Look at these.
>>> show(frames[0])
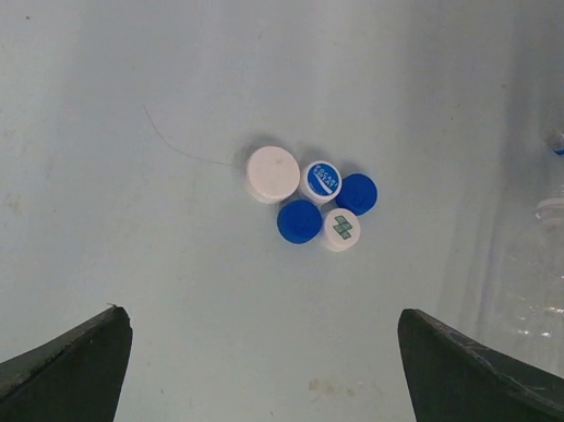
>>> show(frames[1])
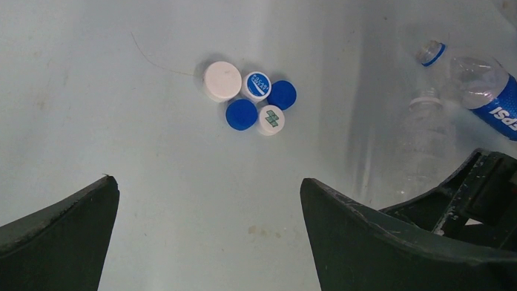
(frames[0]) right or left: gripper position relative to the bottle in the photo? Left
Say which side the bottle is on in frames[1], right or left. Right
